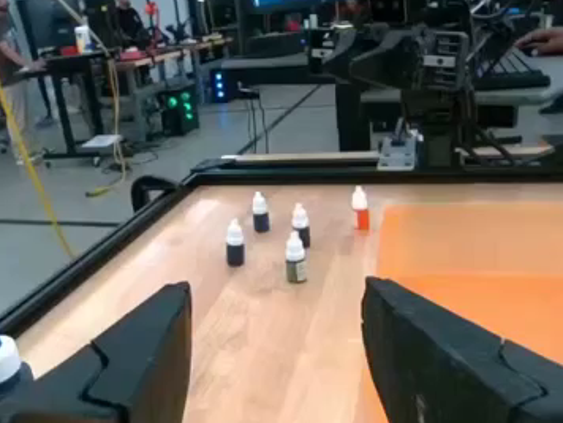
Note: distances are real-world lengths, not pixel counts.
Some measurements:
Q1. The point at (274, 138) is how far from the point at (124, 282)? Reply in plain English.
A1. That's roughly 3.08 metres.

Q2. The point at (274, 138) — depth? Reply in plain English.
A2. The point at (274, 138) sits about 3.54 metres away.

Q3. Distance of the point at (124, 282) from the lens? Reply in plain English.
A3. I'd say 0.52 metres.

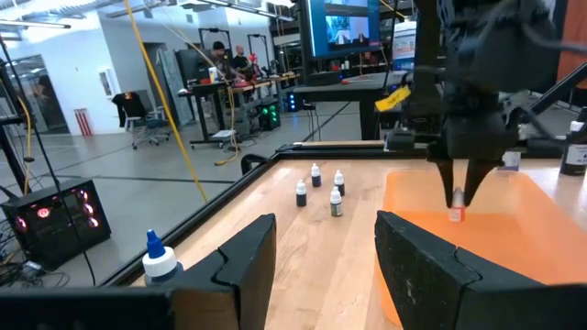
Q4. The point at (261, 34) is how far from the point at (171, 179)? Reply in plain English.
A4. That's roughly 2.98 metres.

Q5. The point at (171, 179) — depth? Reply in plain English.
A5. The point at (171, 179) sits about 3.17 metres away.

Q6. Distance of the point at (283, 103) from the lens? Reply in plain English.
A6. I'd say 4.94 metres.

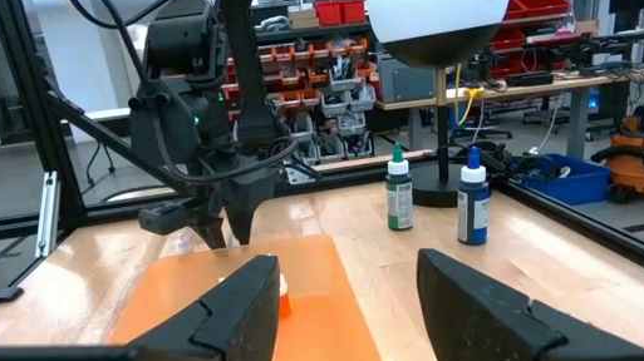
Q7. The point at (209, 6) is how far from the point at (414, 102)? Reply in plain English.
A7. That's roughly 2.05 metres.

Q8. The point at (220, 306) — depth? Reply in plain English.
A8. The point at (220, 306) sits about 0.07 metres away.

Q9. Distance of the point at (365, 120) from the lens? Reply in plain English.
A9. I'd say 2.52 metres.

